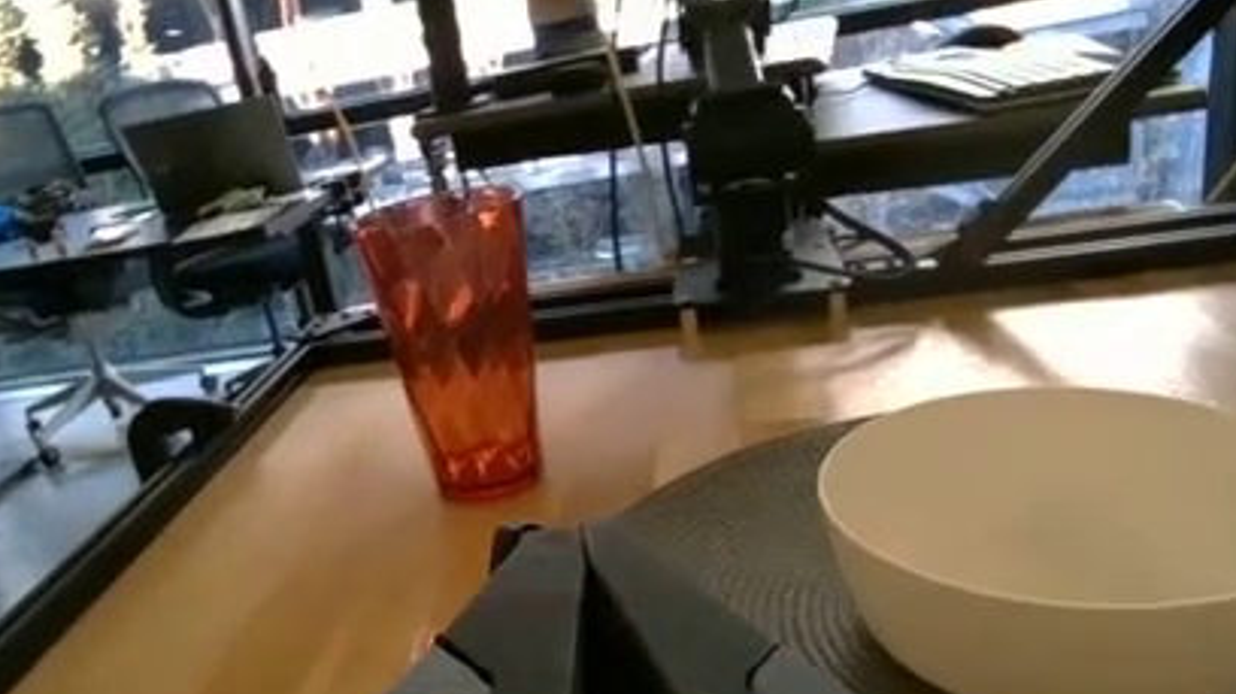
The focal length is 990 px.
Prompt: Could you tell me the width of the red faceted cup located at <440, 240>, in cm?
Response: 7.4 cm

